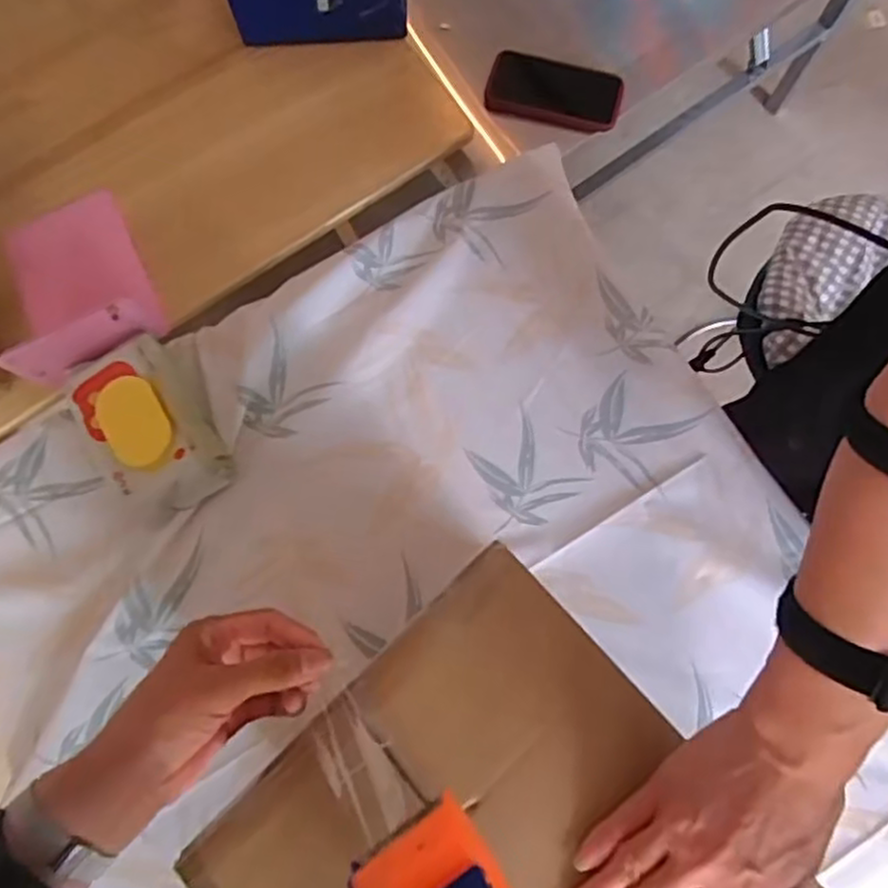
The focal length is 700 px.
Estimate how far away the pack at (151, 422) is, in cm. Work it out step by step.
Opposite edges: (135, 336), (189, 510)
Real span across the line of sight ~ 18.3 cm
Span in pixels = sqrt((189 - 135)**2 + (510 - 336)**2) = 182 px
Depth = focal length * real span / span in pixels = 700 * 18.3 / 182 = 70.4 cm
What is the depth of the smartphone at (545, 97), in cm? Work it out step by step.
Opposite edges: (487, 78), (620, 108)
Real span across the line of sight ~ 17.4 cm
Span in pixels = sqrt((620 - 487)**2 + (108 - 78)**2) = 136 px
Depth = focal length * real span / span in pixels = 700 * 17.4 / 136 = 89.6 cm
